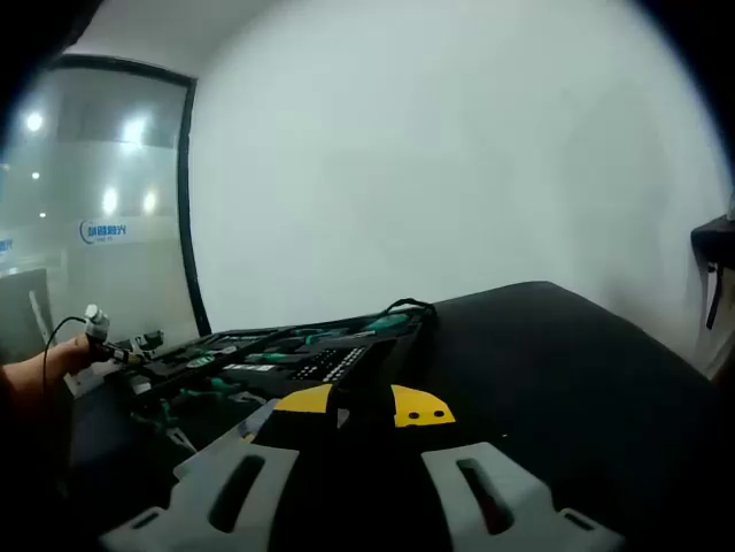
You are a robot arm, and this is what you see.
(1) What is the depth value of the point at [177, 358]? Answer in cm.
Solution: Maybe 35 cm.
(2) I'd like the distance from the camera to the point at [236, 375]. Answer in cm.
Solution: Its depth is about 24 cm.
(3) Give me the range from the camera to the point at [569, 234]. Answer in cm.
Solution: The depth is 40 cm.
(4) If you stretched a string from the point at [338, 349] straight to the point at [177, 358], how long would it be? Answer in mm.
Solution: It's about 355 mm.
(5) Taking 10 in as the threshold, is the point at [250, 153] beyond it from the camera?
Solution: yes
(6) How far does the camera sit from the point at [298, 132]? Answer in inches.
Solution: Around 25 in.
